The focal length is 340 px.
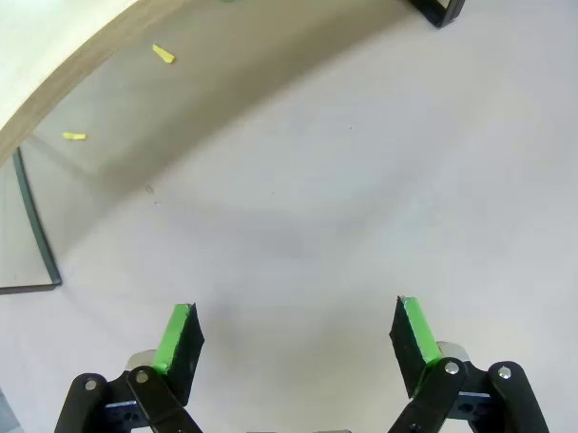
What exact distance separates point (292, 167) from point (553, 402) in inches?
11.71

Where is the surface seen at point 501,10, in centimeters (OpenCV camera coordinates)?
(19.3, -18.7, 23.1)

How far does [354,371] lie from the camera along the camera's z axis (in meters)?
0.225

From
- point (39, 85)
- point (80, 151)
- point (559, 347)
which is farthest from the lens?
point (80, 151)

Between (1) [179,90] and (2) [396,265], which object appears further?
(1) [179,90]

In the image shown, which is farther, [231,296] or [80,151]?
[80,151]

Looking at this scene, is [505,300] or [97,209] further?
[97,209]

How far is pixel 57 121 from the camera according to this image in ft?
0.918

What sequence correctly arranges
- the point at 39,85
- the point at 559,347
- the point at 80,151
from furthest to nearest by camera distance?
the point at 80,151
the point at 559,347
the point at 39,85

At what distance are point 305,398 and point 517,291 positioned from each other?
0.579 ft

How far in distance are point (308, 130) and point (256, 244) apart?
0.295 feet

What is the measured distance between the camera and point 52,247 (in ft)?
0.878

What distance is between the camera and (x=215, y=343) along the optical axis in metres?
0.240

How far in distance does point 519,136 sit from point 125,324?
0.349 m

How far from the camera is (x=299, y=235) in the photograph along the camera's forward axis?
9.40 inches

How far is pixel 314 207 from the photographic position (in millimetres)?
239

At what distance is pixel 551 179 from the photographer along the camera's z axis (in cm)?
21.6

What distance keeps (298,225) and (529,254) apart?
178mm

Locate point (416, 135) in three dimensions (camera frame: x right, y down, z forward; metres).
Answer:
(0.092, -0.059, 0.234)

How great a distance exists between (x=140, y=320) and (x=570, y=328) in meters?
0.352

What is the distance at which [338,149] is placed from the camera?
0.788 ft

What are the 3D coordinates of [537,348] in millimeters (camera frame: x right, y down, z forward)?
(195, 103, 207)

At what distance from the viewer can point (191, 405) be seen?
0.779 feet
